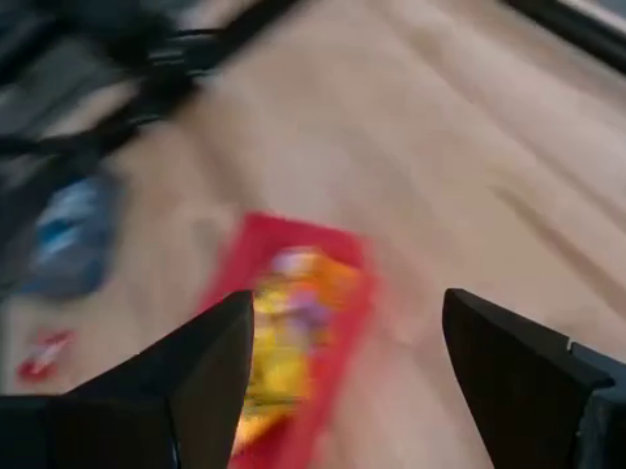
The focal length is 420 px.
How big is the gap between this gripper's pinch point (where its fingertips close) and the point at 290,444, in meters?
0.206

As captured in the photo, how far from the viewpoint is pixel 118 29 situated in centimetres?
50.6

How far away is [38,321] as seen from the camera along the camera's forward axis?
0.537m

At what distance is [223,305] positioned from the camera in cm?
9.5

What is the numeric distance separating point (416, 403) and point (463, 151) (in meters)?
0.221

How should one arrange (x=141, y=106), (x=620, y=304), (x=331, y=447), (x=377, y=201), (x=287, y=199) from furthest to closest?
(x=141, y=106) > (x=287, y=199) > (x=377, y=201) > (x=331, y=447) > (x=620, y=304)

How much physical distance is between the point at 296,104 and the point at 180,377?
475 millimetres

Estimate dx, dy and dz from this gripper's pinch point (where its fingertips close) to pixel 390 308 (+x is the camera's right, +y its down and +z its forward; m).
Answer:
(0.053, 0.042, 0.241)

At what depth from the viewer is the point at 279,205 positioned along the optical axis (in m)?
0.449

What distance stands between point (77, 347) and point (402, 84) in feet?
1.546

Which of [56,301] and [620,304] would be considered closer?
[620,304]

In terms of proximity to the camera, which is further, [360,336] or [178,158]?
[178,158]

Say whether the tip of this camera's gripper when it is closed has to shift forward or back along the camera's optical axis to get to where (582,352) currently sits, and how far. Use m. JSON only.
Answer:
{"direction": "back", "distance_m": 0.039}

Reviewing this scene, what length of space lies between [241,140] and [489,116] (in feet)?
0.929

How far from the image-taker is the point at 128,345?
0.455 metres

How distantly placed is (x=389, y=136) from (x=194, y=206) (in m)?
0.240

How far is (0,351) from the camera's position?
545 millimetres

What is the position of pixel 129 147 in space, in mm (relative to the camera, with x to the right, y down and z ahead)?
(-270, -128, 619)

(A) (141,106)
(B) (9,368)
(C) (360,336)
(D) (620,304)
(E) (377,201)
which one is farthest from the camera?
(A) (141,106)

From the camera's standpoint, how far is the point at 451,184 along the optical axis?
37.4 cm

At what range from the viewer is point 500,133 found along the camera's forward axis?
37.5 centimetres

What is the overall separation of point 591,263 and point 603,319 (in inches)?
1.61

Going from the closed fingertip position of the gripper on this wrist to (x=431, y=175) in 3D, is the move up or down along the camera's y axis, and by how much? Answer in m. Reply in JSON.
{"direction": "up", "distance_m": 0.073}

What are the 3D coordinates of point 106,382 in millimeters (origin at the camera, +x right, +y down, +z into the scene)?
(-30, 21, 61)

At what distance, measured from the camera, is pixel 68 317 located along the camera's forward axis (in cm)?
51.7

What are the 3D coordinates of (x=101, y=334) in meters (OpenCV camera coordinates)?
(-0.242, 0.114, 0.481)

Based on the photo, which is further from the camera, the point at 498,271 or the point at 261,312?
the point at 261,312
